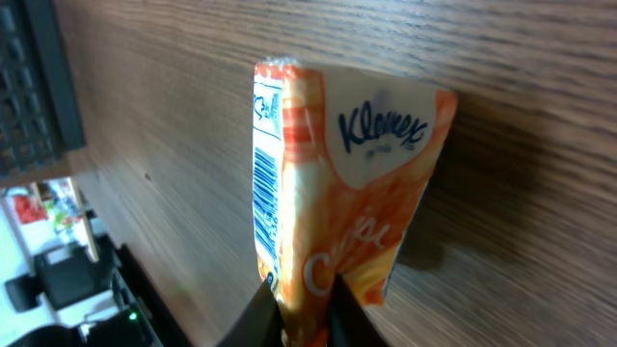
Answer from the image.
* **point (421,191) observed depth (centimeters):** 9.1
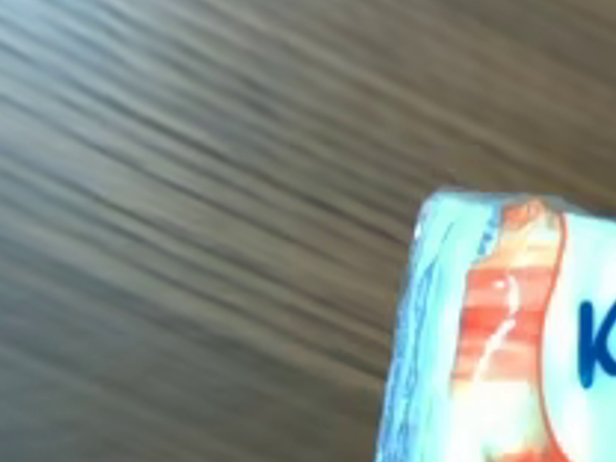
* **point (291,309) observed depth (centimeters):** 13.2
